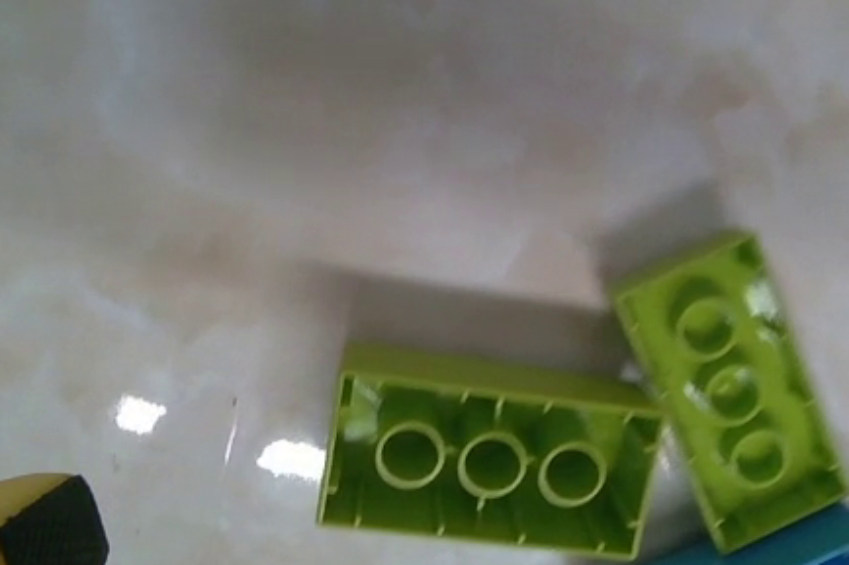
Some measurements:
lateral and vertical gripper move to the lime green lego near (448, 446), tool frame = left 1 cm, down 3 cm
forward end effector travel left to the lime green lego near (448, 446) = 5 cm
